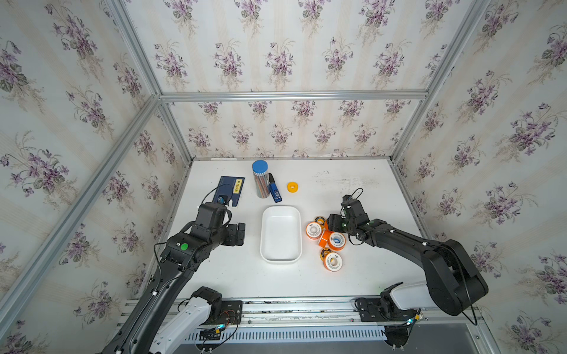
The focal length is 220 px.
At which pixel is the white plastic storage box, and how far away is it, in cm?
(281, 236), 92.8 cm
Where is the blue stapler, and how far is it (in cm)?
(275, 194), 103.1 cm
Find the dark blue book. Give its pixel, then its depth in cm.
(236, 182), 111.3 cm
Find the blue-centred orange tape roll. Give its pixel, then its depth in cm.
(337, 240), 91.1 cm
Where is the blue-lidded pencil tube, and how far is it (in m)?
(260, 167), 0.936 m
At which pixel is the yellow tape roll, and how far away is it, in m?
(292, 187), 1.103 m
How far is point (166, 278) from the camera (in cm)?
43.3
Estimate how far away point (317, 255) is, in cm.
88.0
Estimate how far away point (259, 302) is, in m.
0.779
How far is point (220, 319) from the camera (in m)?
0.734
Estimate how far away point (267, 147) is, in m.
1.217
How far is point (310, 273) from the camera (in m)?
0.837
